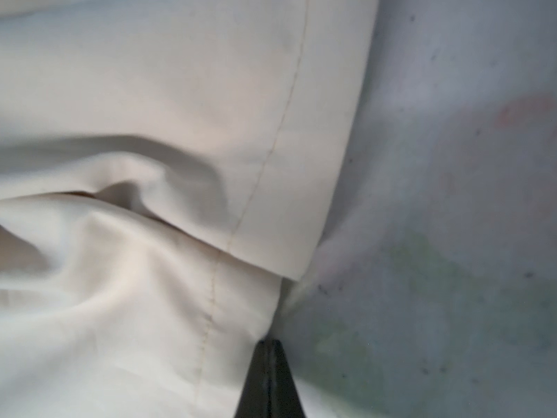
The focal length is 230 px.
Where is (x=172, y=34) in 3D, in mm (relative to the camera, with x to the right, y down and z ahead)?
(-35, -54, 77)

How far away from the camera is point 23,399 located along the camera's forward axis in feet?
0.349

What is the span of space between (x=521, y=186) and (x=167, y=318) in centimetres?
12.4

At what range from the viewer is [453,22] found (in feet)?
0.232

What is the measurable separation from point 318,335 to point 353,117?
7.4 cm

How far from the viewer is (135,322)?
9.4cm

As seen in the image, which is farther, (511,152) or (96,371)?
(96,371)

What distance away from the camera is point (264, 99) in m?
0.079

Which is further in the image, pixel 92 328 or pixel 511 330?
pixel 92 328

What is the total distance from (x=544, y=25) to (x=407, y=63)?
1.22 inches

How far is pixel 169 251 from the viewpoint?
8.5cm

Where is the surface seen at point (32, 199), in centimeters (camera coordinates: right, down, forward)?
(-8.9, -0.3, 8.0)

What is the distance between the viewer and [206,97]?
79mm

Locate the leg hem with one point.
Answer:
[215,326]

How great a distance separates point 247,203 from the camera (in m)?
0.084

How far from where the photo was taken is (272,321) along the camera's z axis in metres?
0.093

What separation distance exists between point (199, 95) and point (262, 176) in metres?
0.033

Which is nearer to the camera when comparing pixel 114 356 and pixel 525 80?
pixel 525 80
